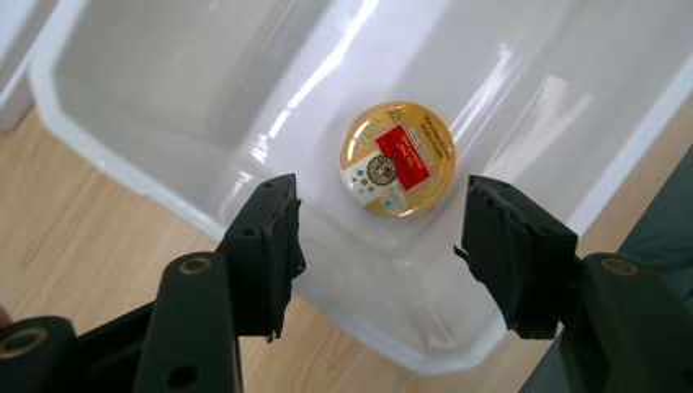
For a 52 mm opening, is the round tin narrow enough?
Answer:
No.
